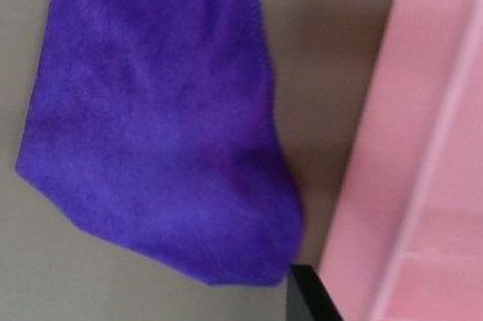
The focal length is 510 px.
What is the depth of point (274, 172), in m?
0.336
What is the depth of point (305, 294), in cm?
12.8
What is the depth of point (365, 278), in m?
0.277
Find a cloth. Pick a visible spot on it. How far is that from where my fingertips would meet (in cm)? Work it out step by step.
Where the fingertips would meet: pixel (142, 274), depth ≈ 16.4 cm
Cloth: pixel (161, 101), depth ≈ 31.6 cm
Ahead = object depth − fingertip depth = 31.6 − 16.4 = 15.2 cm
Right of the fingertips ≈ 0.2 cm
Down from the fingertips ≈ -5.2 cm
Total distance = √(ahead² + right² + down²) = √(15.2² + 0.2² + (-5.2)²) = 16.1 cm
